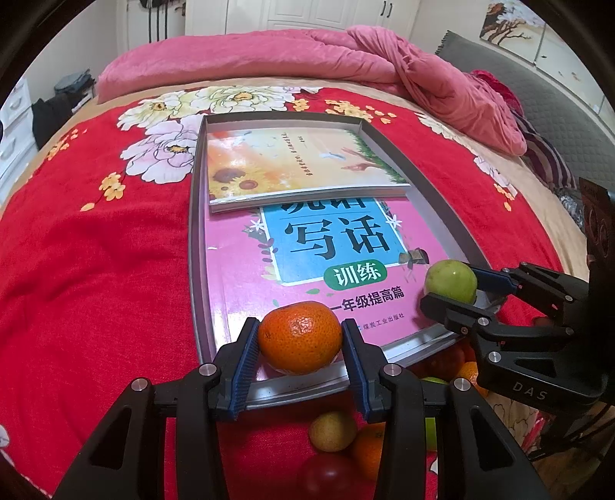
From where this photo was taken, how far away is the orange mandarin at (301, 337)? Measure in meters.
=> 0.10 meters.
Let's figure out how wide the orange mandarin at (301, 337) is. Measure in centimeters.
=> 4 centimeters.
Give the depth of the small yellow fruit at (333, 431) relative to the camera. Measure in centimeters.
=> 10 centimeters.
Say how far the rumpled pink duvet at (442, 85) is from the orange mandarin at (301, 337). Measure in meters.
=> 0.71 meters.
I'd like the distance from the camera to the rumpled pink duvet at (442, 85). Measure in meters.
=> 0.41 meters.
